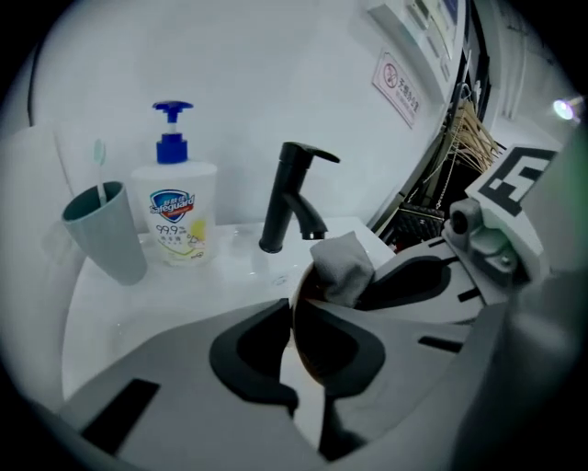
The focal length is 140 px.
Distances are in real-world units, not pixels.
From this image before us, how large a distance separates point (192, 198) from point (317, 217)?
5.11 inches

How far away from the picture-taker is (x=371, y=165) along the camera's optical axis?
0.35 metres

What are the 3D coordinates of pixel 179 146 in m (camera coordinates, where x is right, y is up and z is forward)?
(-0.107, 0.082, 0.096)

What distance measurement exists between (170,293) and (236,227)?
16.1 centimetres

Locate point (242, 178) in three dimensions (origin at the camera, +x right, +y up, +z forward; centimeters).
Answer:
(-9.4, 10.1, 23.8)

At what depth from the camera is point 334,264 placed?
111 mm

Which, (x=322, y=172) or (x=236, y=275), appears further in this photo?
(x=322, y=172)

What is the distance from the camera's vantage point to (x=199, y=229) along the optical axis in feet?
0.49

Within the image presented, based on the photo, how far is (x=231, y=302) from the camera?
18.0 centimetres

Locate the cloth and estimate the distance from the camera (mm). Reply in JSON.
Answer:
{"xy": [342, 268], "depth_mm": 110}

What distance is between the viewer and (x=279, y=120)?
19.9 centimetres

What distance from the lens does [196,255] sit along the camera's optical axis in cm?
16.8

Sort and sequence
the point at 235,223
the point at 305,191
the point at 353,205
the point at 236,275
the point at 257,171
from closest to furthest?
the point at 236,275 < the point at 257,171 < the point at 235,223 < the point at 305,191 < the point at 353,205

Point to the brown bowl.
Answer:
(316, 354)

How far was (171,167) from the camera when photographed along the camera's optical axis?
96mm

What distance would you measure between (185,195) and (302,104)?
24.3 cm

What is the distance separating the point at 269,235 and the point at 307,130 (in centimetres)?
21.2

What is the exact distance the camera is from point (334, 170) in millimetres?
317

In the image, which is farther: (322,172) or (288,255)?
(322,172)
